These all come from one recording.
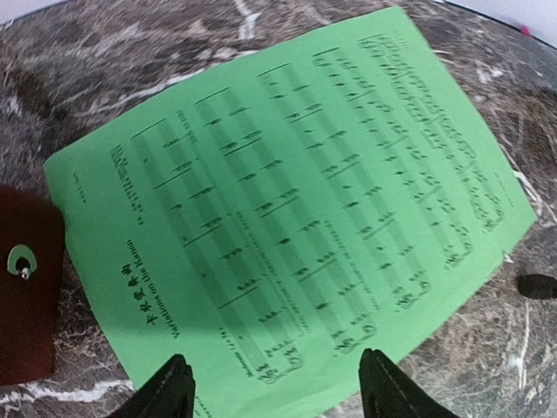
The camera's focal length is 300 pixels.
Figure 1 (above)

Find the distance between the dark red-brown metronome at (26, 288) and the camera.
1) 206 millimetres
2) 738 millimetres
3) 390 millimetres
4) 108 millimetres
4
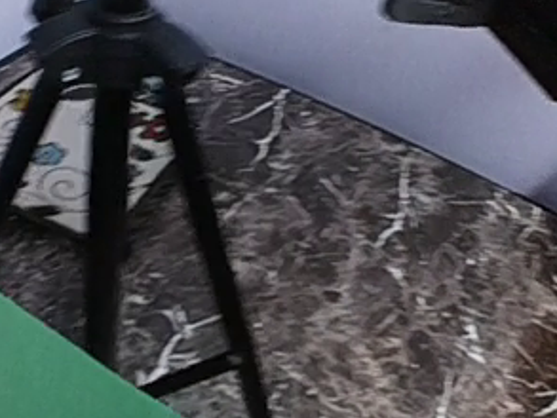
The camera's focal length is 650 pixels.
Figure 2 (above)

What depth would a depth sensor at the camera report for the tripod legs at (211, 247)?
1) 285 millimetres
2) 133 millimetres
1
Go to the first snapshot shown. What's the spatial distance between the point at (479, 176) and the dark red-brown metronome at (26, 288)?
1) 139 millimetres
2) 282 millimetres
2
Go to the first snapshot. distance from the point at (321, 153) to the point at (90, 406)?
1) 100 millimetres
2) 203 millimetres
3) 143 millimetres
2
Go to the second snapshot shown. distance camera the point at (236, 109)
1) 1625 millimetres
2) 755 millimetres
2
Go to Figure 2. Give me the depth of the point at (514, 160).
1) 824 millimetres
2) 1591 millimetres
1
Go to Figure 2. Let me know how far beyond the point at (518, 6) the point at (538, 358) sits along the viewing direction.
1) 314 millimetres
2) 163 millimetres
1
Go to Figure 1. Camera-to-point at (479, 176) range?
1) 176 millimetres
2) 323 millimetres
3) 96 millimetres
1
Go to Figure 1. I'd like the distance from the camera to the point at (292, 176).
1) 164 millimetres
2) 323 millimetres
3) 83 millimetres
1
